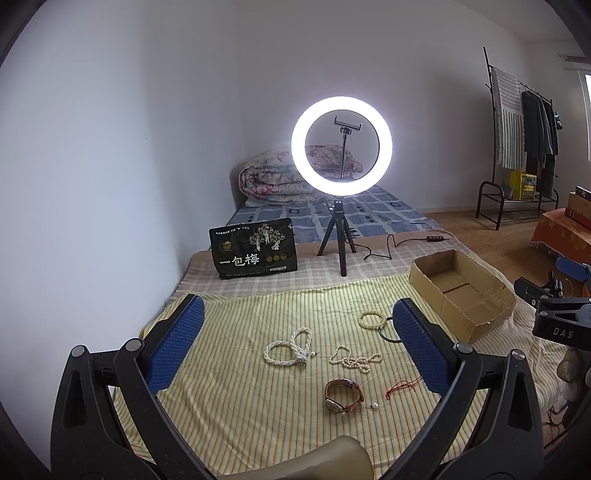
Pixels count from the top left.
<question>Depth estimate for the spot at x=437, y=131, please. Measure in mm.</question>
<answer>1621mm</answer>
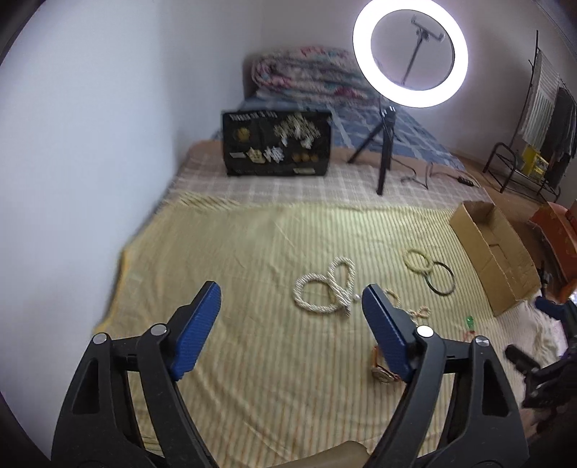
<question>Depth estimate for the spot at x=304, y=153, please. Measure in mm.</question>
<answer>468mm</answer>
